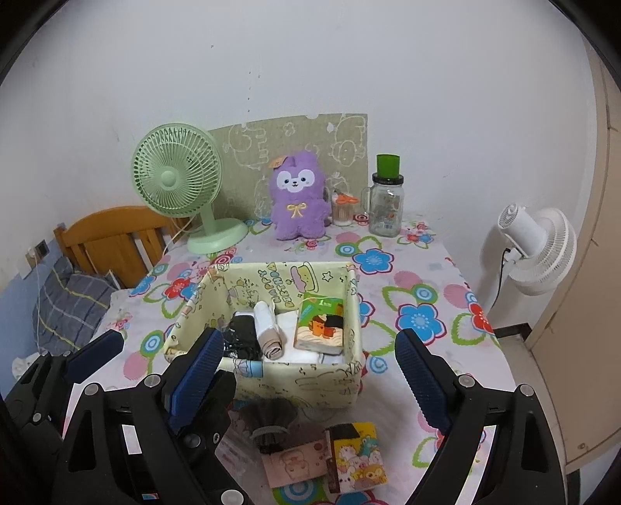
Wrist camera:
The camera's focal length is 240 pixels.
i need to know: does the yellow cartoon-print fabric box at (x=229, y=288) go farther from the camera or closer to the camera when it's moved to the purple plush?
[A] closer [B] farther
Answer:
B
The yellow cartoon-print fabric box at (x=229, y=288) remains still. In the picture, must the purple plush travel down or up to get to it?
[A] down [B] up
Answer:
A
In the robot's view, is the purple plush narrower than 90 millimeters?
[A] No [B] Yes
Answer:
A
